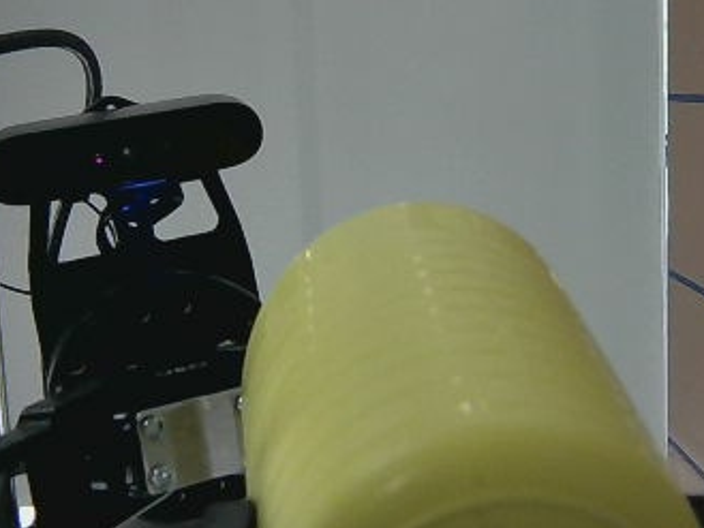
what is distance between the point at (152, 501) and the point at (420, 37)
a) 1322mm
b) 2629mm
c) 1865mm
c
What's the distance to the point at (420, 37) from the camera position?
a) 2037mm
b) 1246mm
a
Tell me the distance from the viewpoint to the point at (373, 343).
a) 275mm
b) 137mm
b
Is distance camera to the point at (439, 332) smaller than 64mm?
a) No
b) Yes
a
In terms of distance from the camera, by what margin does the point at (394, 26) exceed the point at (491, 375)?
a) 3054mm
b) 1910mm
b
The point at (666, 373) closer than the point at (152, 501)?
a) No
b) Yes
a
